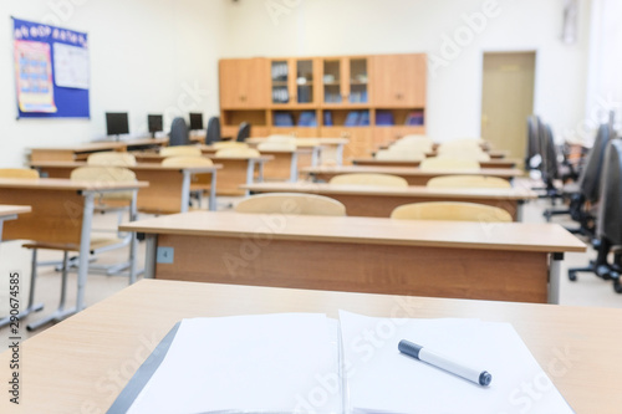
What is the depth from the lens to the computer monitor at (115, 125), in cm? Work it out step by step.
Edges: (106, 124), (128, 124)
True span across the view ≈ 28.3 cm
Span in the image = 128 − 106 = 22 px
Focal length ≈ 570 px
Depth = focal length × true span ÷ span in the image = 570 × 28.3 ÷ 22 = 733.2 cm
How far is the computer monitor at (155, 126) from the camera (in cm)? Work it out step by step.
Edges: (154, 114), (154, 138)
True span across the view ≈ 33.1 cm
Span in the image = 138 − 114 = 24 px
Depth = focal length × true span ÷ span in the image = 570 × 33.1 ÷ 24 = 786.1 cm
